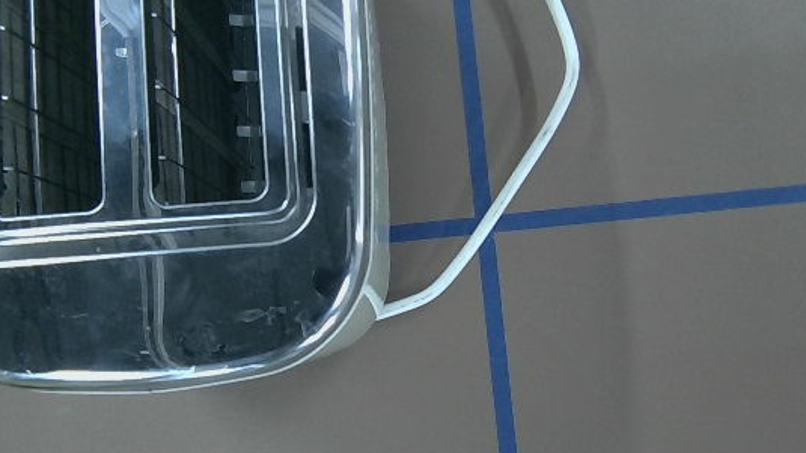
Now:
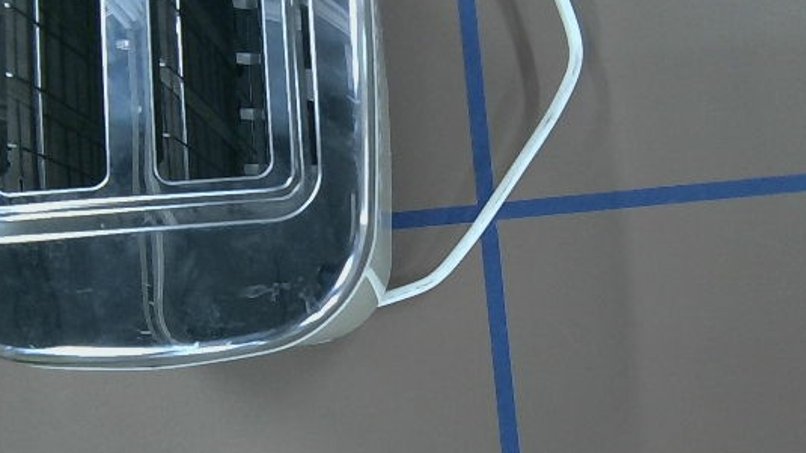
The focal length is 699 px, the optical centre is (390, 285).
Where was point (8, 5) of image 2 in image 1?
[3, 27]
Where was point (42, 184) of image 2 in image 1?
[39, 207]
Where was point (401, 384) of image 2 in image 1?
[400, 397]
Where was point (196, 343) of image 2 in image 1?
[193, 367]
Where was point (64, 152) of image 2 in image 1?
[61, 173]
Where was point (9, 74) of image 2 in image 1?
[5, 96]
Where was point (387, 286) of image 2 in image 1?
[386, 300]
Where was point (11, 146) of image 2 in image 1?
[7, 169]
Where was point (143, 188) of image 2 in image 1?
[140, 211]
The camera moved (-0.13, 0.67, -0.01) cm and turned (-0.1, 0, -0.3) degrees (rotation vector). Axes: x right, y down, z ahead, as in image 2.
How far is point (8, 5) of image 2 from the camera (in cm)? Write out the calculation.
Match in image 1: (3, 27)
Lens distortion: small
With the camera's turn undone = (3, 27) rotated by (0.1, 0, 0.3) degrees = (4, 24)
Shift in y = 24 - 5 = 19 px
Pixels from centre = 24 - 285 = -261 px
Depth = (focal length * move down - pixels from centre * move ahead) / shift = (699 * 0.67 - (-261) * (-0.01)) / 19 = (468.33 - 2.61) / 19 = 465.72 / 19 = 24.5 cm
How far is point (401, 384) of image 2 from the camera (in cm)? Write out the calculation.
Match in image 1: (400, 397)
Lens distortion: small
With the camera's turn undone = (400, 397) rotated by (0.1, 0, 0.3) degrees = (399, 396)
Shift in y = 396 - 384 = 12 px
Pixels from centre = 396 - 285 = 111 px
Depth = (focal length * move down - pixels from centre * move ahead) / shift = (699 * 0.67 - 111 * (-0.01)) / 12 = (468.33 - (-1.11)) / 12 = 469.44 / 12 = 39.1 cm
